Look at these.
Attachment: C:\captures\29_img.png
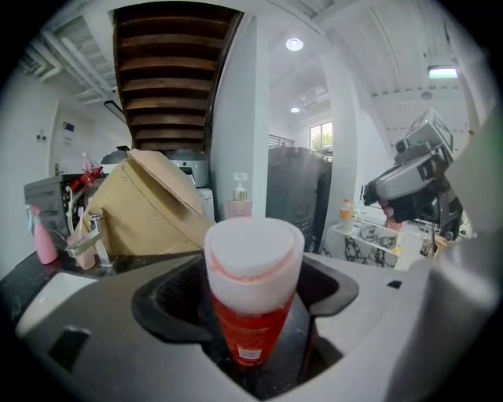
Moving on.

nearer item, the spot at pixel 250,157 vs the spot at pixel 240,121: The spot at pixel 250,157
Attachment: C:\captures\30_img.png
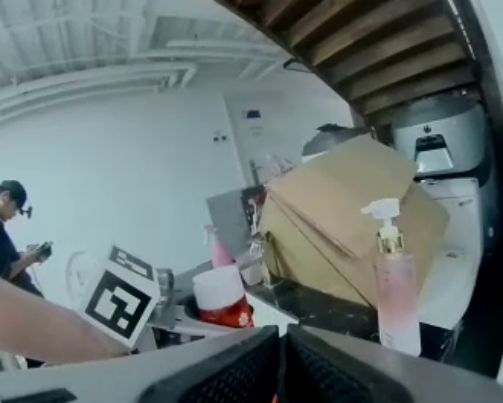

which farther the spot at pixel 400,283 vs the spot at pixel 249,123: The spot at pixel 249,123
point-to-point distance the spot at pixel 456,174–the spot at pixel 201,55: 2.49m
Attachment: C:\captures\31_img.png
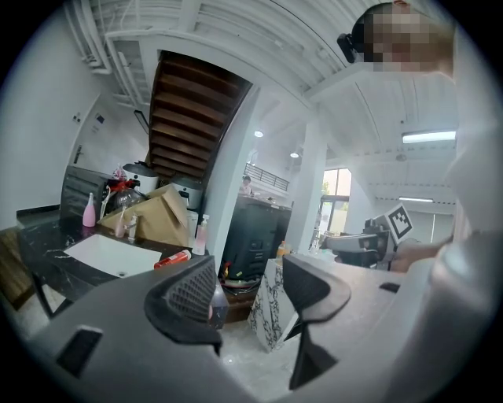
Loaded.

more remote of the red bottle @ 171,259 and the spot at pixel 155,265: The red bottle @ 171,259
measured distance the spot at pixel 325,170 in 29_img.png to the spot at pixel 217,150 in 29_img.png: 1.40m
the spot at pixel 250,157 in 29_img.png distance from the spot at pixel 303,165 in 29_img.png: 0.46m
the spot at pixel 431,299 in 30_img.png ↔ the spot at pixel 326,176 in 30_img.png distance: 0.46m
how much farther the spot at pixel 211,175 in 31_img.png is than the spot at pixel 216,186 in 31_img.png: 1.12m
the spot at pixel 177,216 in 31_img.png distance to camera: 0.67m
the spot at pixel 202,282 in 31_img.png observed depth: 0.07m
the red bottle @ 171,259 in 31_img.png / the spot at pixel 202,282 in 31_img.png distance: 0.53m
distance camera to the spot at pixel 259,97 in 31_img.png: 1.16m
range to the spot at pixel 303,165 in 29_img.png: 0.87m
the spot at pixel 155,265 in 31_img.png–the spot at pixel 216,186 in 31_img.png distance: 1.42m
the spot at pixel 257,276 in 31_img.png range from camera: 1.29m
